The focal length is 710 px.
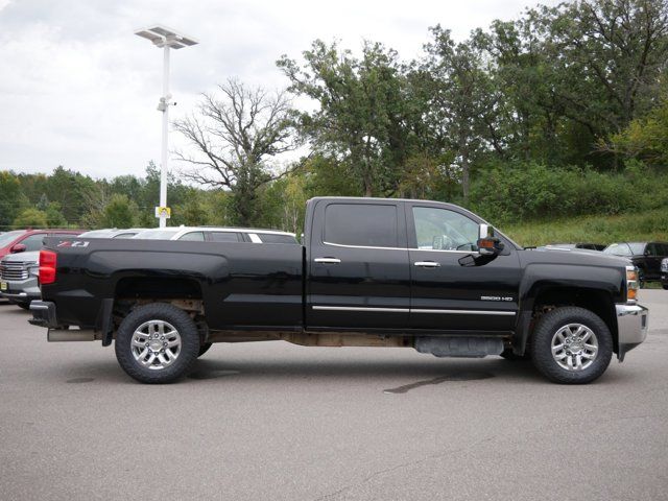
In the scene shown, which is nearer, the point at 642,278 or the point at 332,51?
the point at 642,278

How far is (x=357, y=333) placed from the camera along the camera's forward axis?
7840 millimetres

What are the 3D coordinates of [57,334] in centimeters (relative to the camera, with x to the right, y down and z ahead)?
(-302, 92, 772)

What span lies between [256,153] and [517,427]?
48.5 metres

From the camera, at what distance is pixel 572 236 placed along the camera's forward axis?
38094mm

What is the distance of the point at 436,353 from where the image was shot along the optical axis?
7863mm

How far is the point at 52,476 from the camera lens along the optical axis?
15.0ft

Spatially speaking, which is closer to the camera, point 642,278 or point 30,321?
point 30,321

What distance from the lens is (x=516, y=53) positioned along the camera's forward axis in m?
52.7

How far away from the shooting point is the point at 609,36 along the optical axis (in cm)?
4547

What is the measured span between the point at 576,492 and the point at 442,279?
11.7ft

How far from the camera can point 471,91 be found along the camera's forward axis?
51406mm

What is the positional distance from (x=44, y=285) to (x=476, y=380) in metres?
4.89

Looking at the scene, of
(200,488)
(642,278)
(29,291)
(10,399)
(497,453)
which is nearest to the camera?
(200,488)

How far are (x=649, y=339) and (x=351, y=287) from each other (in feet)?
21.2

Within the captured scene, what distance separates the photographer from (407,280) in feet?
25.1

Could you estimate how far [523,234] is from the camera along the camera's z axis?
4181cm

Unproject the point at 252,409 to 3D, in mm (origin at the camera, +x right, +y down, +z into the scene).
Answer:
(-752, 1460, 6484)

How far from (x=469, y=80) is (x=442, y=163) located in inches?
303

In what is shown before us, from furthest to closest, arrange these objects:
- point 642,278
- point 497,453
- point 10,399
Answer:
1. point 642,278
2. point 10,399
3. point 497,453

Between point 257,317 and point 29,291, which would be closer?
point 257,317

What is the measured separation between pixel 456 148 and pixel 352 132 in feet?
27.6

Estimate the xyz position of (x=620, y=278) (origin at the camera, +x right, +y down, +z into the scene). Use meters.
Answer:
(3.18, 0.31, 7.85)
